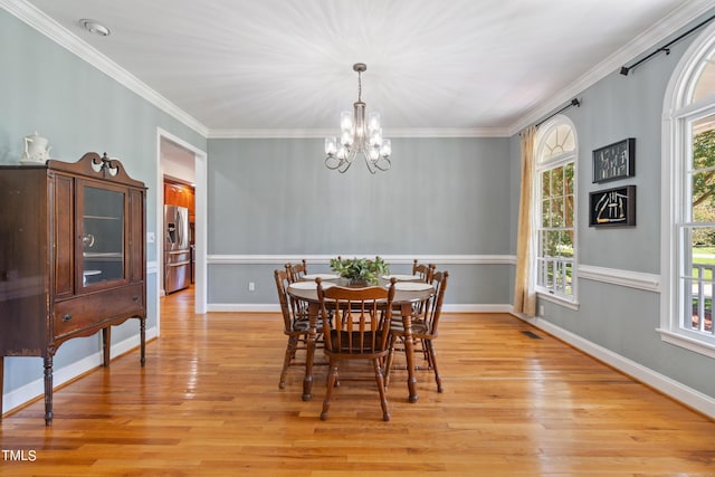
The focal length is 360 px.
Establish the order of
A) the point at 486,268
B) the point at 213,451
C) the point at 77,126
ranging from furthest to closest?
1. the point at 486,268
2. the point at 77,126
3. the point at 213,451

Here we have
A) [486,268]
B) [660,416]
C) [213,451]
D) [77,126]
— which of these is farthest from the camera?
[486,268]

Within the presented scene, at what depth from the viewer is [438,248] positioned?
17.7 ft

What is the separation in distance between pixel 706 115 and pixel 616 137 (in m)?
0.78

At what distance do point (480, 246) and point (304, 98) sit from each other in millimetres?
3244

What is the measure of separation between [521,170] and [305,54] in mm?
3315

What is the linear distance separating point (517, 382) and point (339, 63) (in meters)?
3.13

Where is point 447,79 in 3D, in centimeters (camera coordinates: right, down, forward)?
(90, -159, 362)

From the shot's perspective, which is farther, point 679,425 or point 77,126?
point 77,126

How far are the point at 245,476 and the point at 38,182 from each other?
2101 millimetres

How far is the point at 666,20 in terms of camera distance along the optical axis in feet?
8.64

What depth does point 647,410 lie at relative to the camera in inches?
96.2

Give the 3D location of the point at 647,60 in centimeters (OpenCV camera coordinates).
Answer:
(230, -141, 288)

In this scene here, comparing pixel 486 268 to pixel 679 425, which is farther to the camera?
pixel 486 268

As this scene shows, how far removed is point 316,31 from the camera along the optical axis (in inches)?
109

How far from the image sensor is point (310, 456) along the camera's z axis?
1941 millimetres

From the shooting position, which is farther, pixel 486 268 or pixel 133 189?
pixel 486 268

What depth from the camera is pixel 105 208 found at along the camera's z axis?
109 inches

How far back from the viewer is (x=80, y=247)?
98.0 inches

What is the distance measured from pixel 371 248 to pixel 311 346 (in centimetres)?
293

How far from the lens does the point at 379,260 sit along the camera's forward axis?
3.17 m

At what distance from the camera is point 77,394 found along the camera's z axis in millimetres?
2662

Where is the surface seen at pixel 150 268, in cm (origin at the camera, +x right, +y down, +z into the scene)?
(-231, 34, 404)
